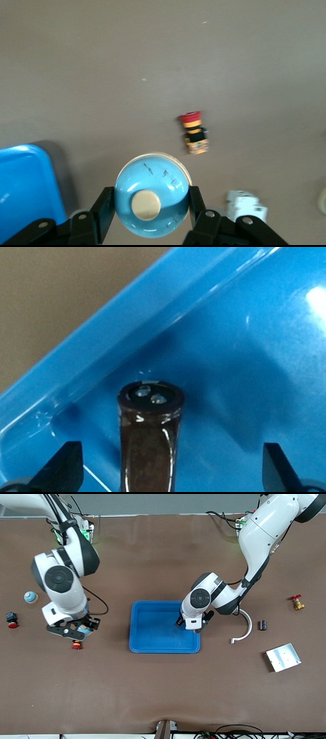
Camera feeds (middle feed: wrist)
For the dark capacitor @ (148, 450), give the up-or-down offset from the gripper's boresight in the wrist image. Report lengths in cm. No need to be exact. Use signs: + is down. -2
